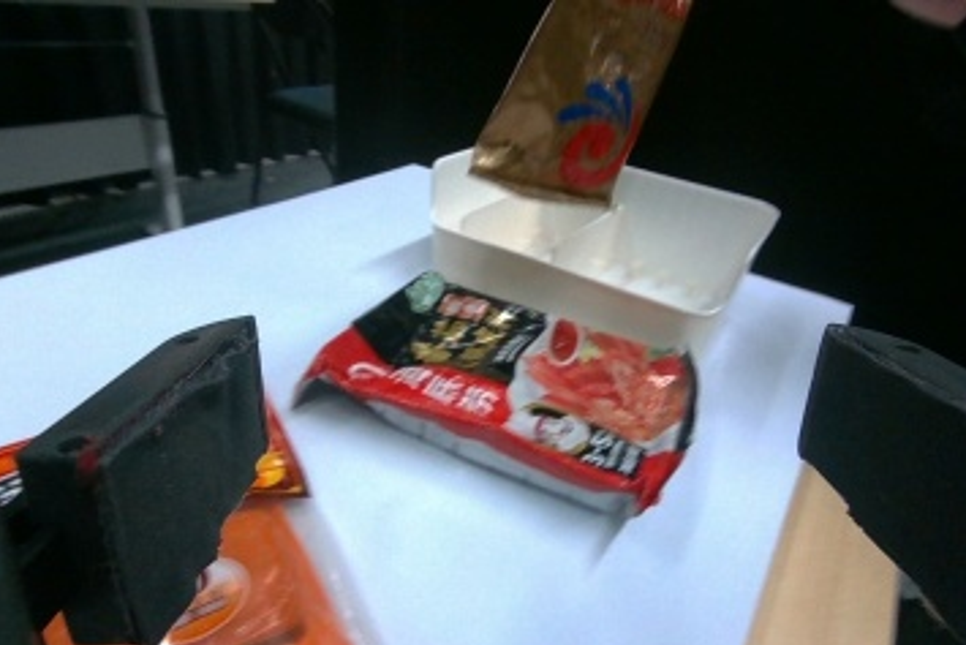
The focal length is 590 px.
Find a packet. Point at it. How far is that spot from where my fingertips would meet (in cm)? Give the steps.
Where the fingertips would meet: pixel (529, 366), depth ≈ 11.4 cm
Packet: pixel (540, 395), depth ≈ 31.6 cm
Forward = object depth - fingertip depth = 31.6 - 11.4 = 20.2 cm
Right of the fingertips ≈ 2.3 cm
Down from the fingertips ≈ 2.9 cm
Straight-line distance = √(forward² + right² + down²) = √(20.2² + 2.3² + 2.9²) = 20.5 cm
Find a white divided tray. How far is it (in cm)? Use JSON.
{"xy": [632, 265], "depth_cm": 50.9}
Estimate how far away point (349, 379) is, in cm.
31.4
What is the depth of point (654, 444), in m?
0.292
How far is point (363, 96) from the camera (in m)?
1.523
